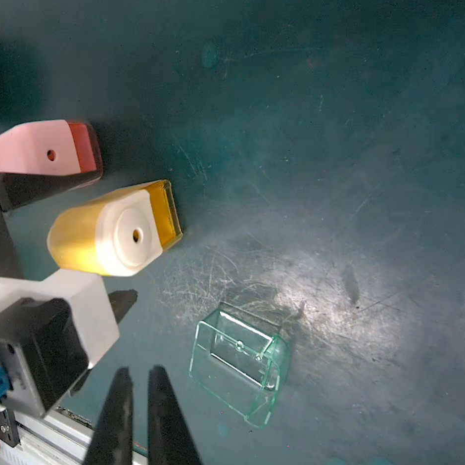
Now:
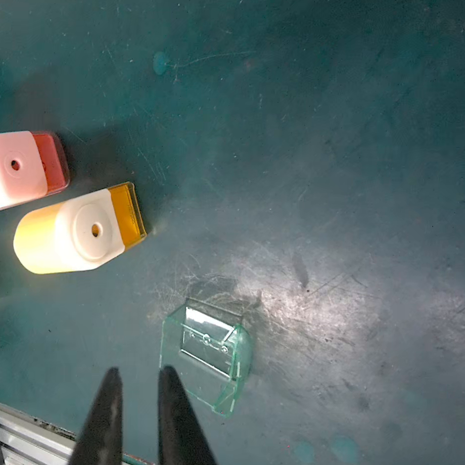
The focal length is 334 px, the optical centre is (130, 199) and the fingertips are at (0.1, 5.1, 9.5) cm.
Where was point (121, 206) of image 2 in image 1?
[159, 207]
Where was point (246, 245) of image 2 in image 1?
[292, 254]
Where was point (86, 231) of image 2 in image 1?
[127, 237]
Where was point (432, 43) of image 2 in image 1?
out of view
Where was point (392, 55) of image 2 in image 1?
out of view
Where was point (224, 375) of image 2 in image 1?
[256, 383]
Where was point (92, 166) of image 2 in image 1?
[127, 159]
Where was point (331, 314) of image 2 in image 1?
[381, 333]
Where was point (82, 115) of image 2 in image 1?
[120, 105]
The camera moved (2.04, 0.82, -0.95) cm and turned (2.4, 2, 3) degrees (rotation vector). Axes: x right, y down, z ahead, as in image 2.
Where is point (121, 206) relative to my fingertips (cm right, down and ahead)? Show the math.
In image 1: (159, 207)
Lens distortion: small
Corrected for the turn = (159, 207) rotated by (-2.4, -2, -3) degrees = (148, 220)
Parallax in x = 148 - 121 = 27 px
Pixels from centre = 148 - 130 = 18 px
Depth = (focal length * move right - pixels from centre * move ahead) / parallax = (334 * 2.04 - 18 * (-0.95)) / 27 = (681.36 - (-17.1)) / 27 = 698.46 / 27 = 25.9 cm
Right of the camera = (x - centre x) * depth / focal length = (121 - 130) * 25.9 / 334 = -0.7 cm
Down from the camera = (y - centre y) * depth / focal length = (206 - 199) * 25.9 / 334 = 0.5 cm
Offset = (right, down, depth) - fingertips = (-0.7, 0.5, 25.9) - (0.1, 5.1, 9.5) = (-0.8, -4.6, 16.4) cm
Between the fingers? no
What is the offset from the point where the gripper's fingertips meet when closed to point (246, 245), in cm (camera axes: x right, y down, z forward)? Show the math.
In image 1: (292, 254)
Lens distortion: small
Corrected for the turn = (292, 254) rotated by (-2.4, -2, -3) degrees = (282, 259)
Parallax in x = 282 - 246 = 36 px
Pixels from centre = 282 - 130 = 152 px
Depth = (focal length * move right - pixels from centre * move ahead) / parallax = (334 * 2.04 - 152 * (-0.95)) / 36 = (681.36 - (-144.4)) / 36 = 825.76 / 36 = 22.9 cm
Right of the camera ≈ 8.0 cm
Down from the camera ≈ 3.0 cm
Offset = (right, down, depth) - fingertips = (8.0, 3.0, 22.9) - (0.1, 5.1, 9.5) = (7.9, -2.1, 13.4) cm
Between the fingers? no
